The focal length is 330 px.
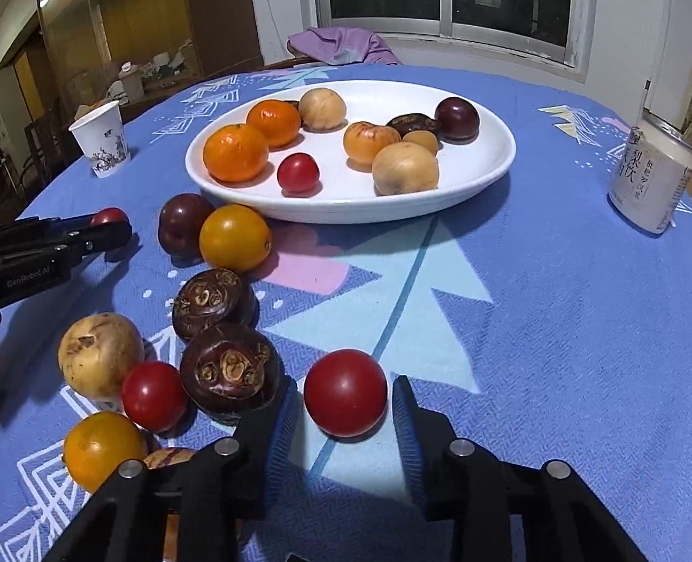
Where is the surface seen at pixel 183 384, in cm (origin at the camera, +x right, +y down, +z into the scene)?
(-6.4, 4.0, 11.4)

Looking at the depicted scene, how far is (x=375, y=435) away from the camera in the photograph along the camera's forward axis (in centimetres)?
11.6

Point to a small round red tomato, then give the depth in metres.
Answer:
[345,392], 0.104 metres

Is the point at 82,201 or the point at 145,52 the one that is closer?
the point at 82,201

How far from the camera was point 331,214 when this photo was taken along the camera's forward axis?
0.529 feet

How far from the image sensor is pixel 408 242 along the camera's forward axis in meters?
0.187

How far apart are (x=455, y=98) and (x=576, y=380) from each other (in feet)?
0.778

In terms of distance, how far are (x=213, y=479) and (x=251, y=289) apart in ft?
0.345

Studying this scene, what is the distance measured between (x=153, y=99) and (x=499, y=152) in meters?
1.243

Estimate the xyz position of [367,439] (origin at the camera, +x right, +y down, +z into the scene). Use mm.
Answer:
(8, 60, 115)

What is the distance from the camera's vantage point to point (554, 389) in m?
0.119

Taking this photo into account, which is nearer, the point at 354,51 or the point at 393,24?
the point at 354,51

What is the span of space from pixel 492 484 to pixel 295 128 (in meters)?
0.276

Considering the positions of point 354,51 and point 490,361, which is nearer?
point 490,361

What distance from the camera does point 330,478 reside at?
106mm

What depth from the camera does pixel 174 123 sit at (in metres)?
0.408

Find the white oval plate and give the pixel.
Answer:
[478, 178]

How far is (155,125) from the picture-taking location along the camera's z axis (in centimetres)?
42.3

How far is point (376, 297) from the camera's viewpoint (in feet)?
0.532
